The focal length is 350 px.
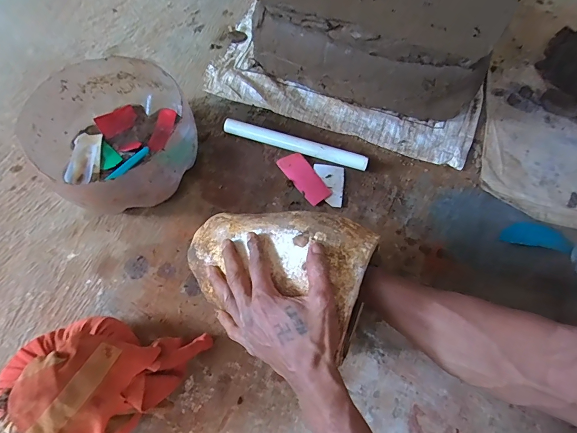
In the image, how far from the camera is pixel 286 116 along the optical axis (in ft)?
2.200

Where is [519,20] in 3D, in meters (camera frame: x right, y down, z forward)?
(0.505, -0.428, 0.764)

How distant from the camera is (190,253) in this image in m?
0.459

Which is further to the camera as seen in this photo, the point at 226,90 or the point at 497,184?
the point at 226,90

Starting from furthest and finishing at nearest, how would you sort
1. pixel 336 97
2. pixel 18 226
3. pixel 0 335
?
pixel 336 97 > pixel 18 226 > pixel 0 335

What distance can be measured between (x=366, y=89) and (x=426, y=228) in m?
0.262

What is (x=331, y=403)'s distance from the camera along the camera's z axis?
1.006 ft

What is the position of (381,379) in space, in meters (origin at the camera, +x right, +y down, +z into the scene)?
(0.129, 0.225, 0.484)

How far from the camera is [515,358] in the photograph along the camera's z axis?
0.334 m

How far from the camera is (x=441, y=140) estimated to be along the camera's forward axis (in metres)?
0.637

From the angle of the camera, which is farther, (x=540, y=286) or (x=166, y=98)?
(x=166, y=98)

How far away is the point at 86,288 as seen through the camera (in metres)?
0.530

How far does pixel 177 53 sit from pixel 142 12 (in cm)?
16.3

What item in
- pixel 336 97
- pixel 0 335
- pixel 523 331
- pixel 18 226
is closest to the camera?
pixel 523 331

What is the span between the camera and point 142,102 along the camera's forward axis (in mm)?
641

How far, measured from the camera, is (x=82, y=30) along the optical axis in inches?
30.04

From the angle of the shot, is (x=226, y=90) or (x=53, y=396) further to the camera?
(x=226, y=90)

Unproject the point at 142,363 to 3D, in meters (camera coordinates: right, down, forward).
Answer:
(-0.171, 0.173, 0.412)

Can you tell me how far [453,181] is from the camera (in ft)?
2.009

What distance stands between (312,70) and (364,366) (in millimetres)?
497

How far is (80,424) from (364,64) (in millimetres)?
616

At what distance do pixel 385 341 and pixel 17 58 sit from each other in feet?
2.939

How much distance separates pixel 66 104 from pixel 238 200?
1.072 feet
